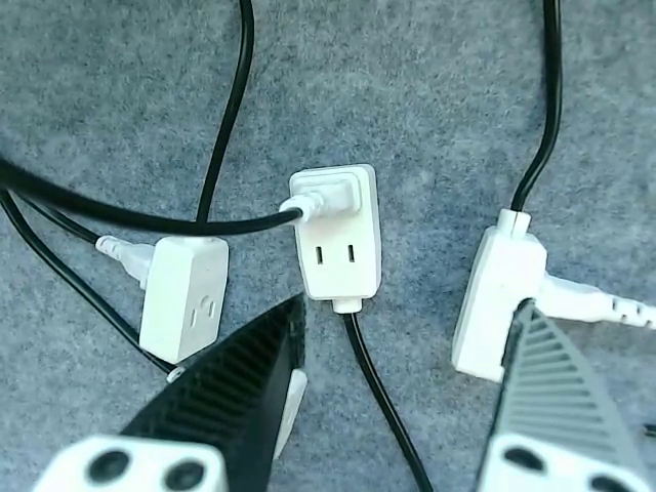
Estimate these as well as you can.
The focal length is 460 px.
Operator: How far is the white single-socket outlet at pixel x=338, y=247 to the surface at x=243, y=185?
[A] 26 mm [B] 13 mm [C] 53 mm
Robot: [C]
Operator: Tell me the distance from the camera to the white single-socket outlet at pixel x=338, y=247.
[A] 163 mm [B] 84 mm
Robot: [A]
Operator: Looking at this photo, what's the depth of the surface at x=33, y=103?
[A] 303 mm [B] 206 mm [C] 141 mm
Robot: [B]
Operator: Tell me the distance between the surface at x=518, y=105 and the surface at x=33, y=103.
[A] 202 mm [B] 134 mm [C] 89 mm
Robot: [A]
